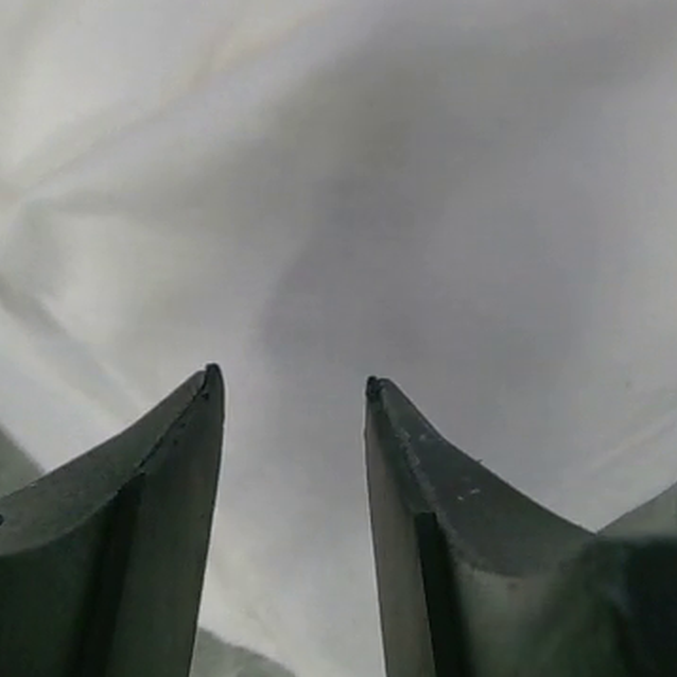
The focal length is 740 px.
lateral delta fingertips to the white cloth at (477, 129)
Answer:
Right: 42 millimeters.
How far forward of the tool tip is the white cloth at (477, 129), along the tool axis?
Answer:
62 millimeters.
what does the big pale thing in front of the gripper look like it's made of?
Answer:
It looks like thin woven fabric.
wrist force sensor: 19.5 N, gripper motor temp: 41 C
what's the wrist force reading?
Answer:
The wrist force sensor reads 19.5 N.
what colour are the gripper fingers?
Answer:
dark grey
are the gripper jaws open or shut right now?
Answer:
open
